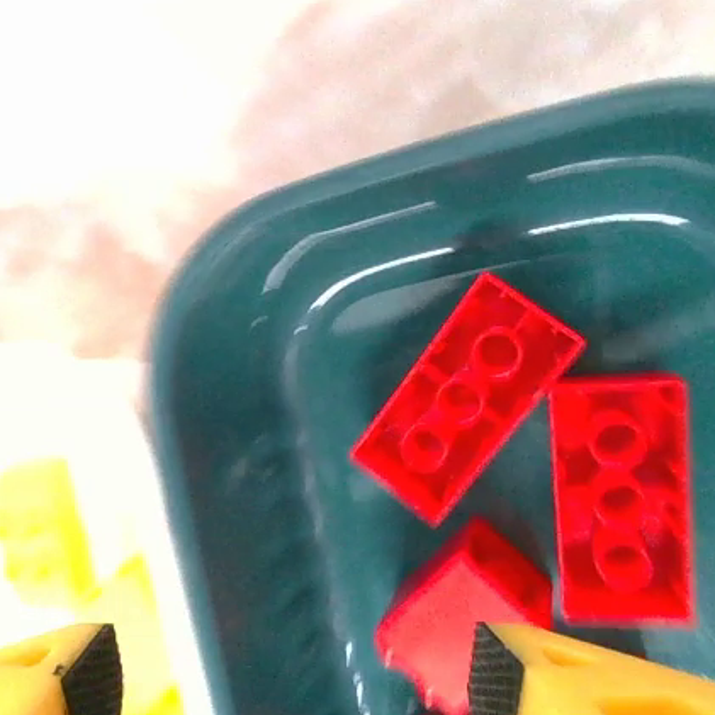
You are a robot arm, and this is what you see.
left or right to line up w/ the red lego at pixel [501, 350]?
Looks like right.
Where does the dark teal bowl at pixel [663, 214] sit laterally compared with the fingertips?
Roughly 96 mm to the right for the dark teal bowl at pixel [663, 214].
I need the approach-axis distance from the fingertips to the dark teal bowl at pixel [663, 214].
Roughly 108 mm ahead of the tips.
How far past the fingertips, in the pointing direction, is the red lego at pixel [501, 350]?
That'd be 98 mm.
